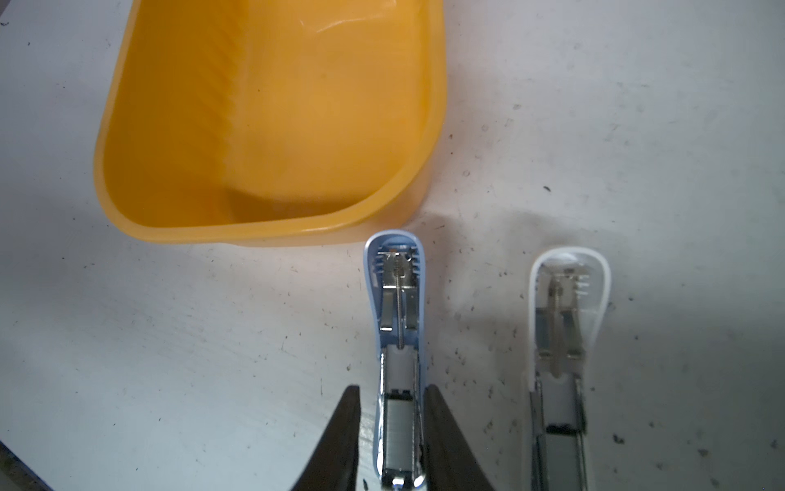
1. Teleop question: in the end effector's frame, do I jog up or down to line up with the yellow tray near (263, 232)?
up
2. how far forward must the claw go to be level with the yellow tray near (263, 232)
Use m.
about 0.031 m
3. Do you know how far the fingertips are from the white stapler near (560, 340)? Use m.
about 0.075 m
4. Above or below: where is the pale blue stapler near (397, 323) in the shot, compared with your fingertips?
above
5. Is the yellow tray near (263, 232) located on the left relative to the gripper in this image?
yes
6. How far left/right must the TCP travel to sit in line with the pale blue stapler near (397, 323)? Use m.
right 0.004 m
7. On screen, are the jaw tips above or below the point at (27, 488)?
above
